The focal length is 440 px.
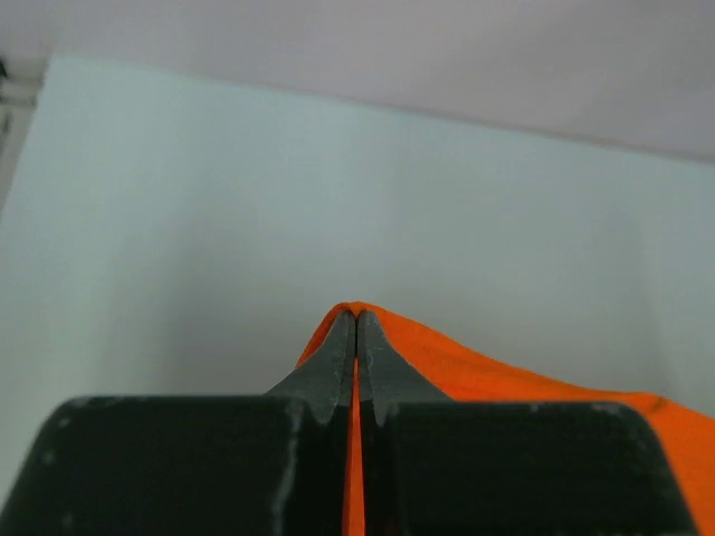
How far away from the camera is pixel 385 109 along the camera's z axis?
1.792 feet

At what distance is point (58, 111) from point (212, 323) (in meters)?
0.272

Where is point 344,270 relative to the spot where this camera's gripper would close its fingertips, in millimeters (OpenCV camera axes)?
(-13, -12, 316)

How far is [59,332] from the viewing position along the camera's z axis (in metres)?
0.384

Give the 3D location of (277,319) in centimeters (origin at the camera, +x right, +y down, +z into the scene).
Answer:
(-7.9, 5.3, 43.3)

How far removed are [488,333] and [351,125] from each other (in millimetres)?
289

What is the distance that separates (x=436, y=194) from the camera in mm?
523

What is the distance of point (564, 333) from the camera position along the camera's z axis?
501mm

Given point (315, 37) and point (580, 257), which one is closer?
point (315, 37)

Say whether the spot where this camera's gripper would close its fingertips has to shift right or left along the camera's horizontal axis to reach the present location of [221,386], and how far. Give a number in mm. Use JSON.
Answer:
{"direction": "left", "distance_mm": 123}

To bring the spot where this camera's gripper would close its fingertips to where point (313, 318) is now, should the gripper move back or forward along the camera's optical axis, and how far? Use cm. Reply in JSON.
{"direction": "forward", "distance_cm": 29.2}

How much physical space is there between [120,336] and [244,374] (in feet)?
0.380

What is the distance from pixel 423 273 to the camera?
0.485 metres

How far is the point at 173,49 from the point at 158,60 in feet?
0.086

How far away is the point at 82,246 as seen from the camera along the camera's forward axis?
41.1 cm

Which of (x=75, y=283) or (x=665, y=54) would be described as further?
(x=665, y=54)

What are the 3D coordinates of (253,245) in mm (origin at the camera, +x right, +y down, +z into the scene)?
(-108, -21, 451)

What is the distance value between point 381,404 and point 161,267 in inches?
15.75

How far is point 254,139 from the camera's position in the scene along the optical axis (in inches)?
19.26

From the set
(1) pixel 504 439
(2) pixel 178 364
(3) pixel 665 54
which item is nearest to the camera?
(1) pixel 504 439

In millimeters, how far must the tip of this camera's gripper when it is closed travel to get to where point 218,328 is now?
301

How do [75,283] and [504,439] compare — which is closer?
[504,439]

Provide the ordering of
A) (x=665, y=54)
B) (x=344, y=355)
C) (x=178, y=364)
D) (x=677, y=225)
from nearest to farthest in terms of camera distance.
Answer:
(x=344, y=355), (x=178, y=364), (x=665, y=54), (x=677, y=225)

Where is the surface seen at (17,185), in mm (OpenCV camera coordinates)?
(-323, -75, 415)

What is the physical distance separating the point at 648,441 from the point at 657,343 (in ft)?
1.986

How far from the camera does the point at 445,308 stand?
477 millimetres

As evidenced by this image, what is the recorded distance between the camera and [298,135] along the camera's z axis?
50.4 centimetres
